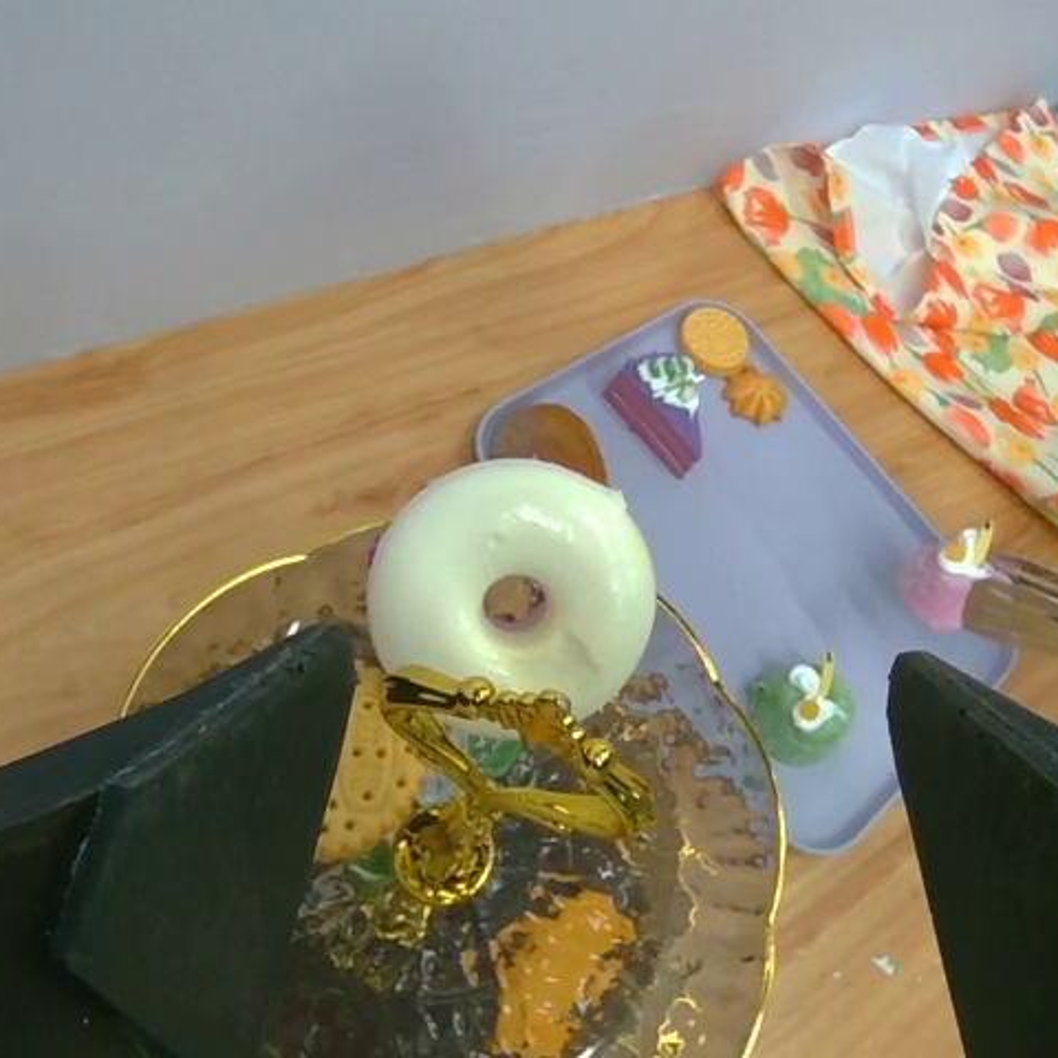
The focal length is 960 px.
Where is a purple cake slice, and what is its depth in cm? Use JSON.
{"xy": [653, 411], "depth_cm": 55.5}
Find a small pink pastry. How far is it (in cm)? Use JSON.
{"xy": [944, 587], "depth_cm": 51.6}
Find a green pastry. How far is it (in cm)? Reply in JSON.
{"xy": [803, 710], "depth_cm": 49.1}
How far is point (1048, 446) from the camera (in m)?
0.655
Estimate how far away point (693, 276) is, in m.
0.646
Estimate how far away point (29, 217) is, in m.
0.401
